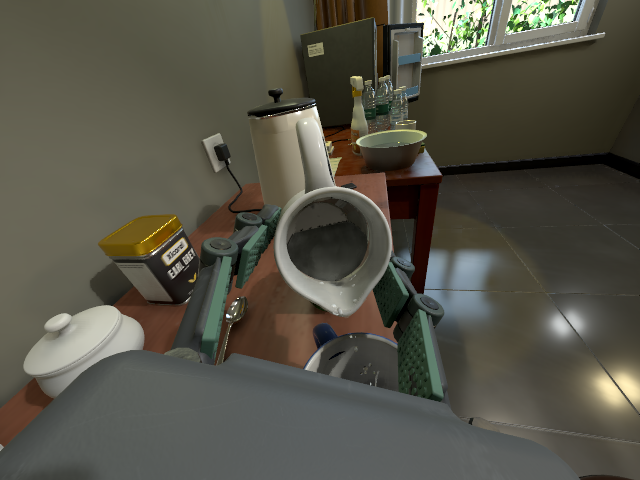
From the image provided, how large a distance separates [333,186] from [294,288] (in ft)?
0.196

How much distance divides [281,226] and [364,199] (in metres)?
0.044

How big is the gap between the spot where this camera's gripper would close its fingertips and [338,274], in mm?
24

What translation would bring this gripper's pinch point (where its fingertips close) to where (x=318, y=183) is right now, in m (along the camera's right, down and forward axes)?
(-0.003, -0.035, -0.043)

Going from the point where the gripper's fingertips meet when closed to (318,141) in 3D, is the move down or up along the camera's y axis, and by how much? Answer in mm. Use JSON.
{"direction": "up", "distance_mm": 56}

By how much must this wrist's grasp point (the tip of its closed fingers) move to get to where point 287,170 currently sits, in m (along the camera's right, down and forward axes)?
(-0.057, -0.121, 0.226)

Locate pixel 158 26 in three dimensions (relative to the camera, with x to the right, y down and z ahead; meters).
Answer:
(-0.329, -0.436, 0.481)

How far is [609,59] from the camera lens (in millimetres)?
1802

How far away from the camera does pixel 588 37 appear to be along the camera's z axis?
1716 mm

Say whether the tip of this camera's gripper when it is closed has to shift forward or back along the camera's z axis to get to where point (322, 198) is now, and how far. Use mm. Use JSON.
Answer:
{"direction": "back", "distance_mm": 40}

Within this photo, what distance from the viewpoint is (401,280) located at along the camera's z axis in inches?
5.23

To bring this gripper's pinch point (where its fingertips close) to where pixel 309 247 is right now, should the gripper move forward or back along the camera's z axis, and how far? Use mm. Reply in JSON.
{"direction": "forward", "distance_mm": 19}

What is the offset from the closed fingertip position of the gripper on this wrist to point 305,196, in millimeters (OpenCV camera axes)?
(-10, -26, -52)

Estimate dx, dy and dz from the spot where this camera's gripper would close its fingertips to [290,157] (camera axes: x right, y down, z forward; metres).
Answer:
(-0.051, -0.140, 0.217)

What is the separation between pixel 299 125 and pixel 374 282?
9.5 cm

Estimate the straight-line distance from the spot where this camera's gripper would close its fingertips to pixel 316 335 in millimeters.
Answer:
72

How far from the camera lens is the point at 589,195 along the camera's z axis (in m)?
1.805

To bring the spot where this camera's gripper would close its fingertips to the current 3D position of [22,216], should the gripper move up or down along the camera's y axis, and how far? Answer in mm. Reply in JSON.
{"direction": "up", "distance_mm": 33}

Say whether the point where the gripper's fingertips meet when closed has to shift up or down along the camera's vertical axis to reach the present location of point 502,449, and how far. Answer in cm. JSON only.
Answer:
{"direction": "down", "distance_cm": 3.4}

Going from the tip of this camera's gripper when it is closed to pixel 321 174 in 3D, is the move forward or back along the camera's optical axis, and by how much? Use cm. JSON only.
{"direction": "back", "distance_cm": 4.4}
